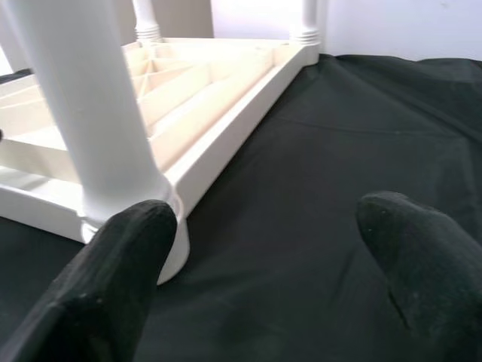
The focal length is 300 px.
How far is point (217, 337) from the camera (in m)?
0.127
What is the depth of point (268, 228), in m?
0.185
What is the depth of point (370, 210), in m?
0.090
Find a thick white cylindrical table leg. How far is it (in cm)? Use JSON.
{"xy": [305, 32], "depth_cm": 52.3}
